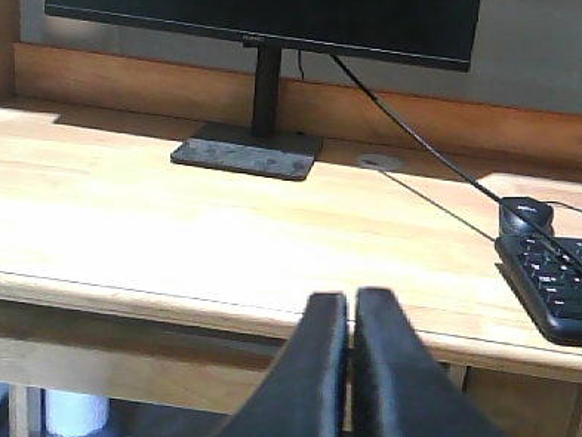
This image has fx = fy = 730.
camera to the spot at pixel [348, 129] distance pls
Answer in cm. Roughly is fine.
Approximately 109 cm

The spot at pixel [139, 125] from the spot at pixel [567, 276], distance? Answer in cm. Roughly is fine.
Approximately 64 cm

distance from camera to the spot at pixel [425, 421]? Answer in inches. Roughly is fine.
Approximately 3 in

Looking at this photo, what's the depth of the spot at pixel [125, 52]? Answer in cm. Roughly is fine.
Approximately 111 cm

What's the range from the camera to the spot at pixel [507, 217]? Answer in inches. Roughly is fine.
Approximately 32 in

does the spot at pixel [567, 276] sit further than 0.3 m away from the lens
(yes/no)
Yes

